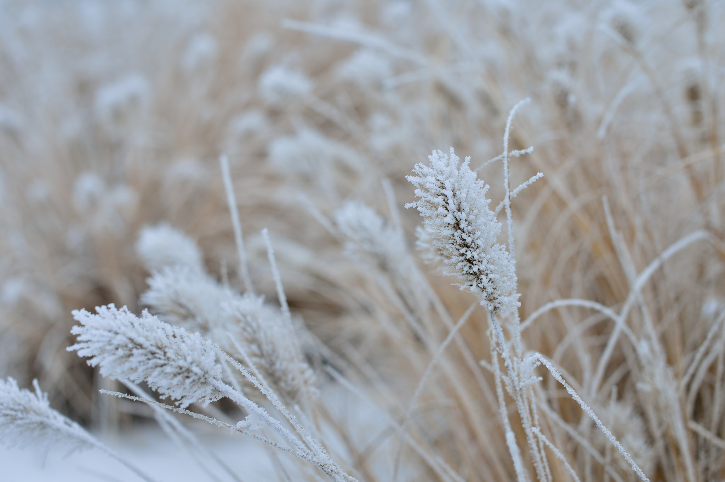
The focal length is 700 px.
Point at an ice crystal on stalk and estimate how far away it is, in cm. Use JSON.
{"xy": [464, 228], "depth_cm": 28.4}
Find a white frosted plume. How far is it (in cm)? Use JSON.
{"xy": [230, 325], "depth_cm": 35.9}
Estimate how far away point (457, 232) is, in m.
0.28
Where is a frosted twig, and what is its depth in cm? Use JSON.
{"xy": [207, 420], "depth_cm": 30.8}
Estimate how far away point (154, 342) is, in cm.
28.9
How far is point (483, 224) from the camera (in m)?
0.28
